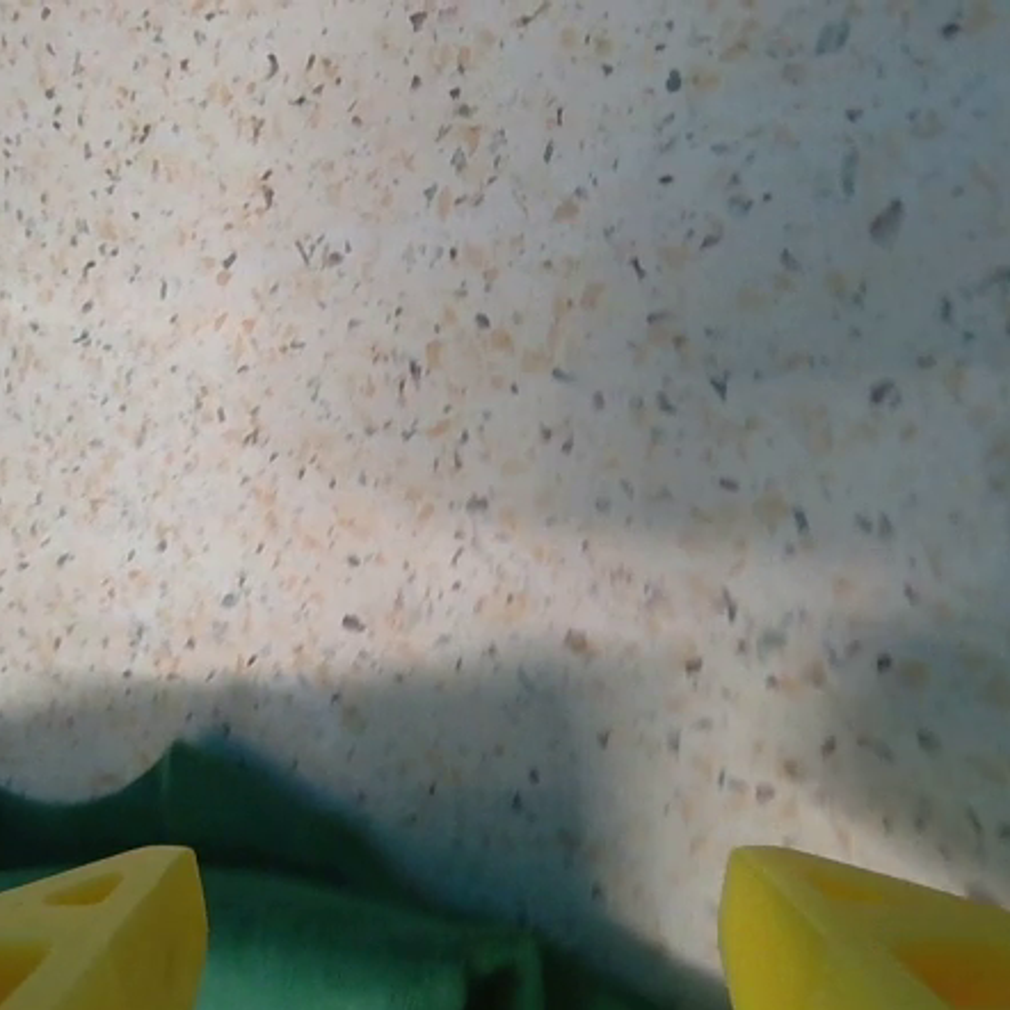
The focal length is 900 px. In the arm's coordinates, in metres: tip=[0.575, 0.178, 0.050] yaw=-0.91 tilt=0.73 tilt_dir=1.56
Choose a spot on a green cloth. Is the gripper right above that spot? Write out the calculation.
Green cloth: at (348, 988)
Going straight down, the gripper lands at: (597, 808)
Offset right in the image ~ -0.015 m
Offset up in the image ~ -0.015 m
Image right, in the arm's axes = (cos(yaw), sin(yaw)) = (cos(-0.91), sin(-0.91)) = (0.614, -0.790)
Image up, in the arm's axes = (-sin(yaw), cos(yaw)) = (0.790, 0.614)
Move = offset right * image right + offset up * image up = -0.015 * (0.614, -0.790) + (-0.015) * (0.790, 0.614) = (-0.021, 0.003) m
New position = tip + move = (0.575, 0.178) + (-0.021, 0.003) = (0.554, 0.181) m
Distance to move = sqrt((-0.021)**2 + 0.003**2) = 0.021 m
Lined up (within 0.02 m)? 0.021 >= 0.02, so no
